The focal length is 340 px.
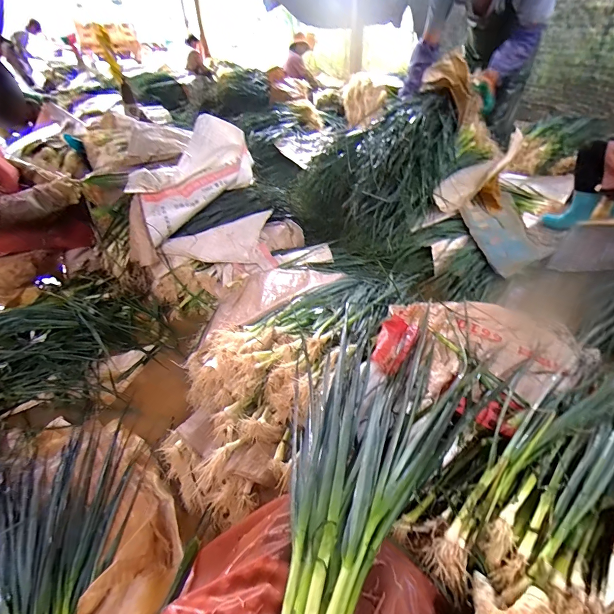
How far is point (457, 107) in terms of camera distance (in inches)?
60.35

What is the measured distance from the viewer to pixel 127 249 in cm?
142.1

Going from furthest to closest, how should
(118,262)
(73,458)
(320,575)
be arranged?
(118,262) > (73,458) > (320,575)

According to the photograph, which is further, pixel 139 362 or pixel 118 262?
pixel 118 262

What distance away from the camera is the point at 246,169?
4.720 feet

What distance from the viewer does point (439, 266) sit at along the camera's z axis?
147.6 centimetres

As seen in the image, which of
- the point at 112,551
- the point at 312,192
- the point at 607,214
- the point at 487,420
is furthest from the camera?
the point at 607,214

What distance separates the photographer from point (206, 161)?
1.432 meters

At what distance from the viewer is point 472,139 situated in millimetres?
1625

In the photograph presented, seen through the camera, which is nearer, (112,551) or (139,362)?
(112,551)

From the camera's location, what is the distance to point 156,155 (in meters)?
1.607

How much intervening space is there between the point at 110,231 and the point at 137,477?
1055 mm

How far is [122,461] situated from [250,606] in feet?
2.277

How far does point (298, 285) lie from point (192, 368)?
0.471m

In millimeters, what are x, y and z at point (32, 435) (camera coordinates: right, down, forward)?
(-829, 387, 1038)

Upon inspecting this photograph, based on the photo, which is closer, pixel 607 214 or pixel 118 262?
pixel 118 262

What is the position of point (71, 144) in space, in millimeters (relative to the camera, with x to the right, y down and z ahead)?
(-1569, -1079, 2286)

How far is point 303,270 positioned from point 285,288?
0.158 m

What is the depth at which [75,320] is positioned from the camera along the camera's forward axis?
4.225 feet

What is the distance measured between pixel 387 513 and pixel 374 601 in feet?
0.311

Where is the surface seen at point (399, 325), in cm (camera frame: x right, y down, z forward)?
(21.7, 4.3, 81.1)

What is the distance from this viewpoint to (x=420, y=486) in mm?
590

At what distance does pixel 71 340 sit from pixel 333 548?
125.7 cm
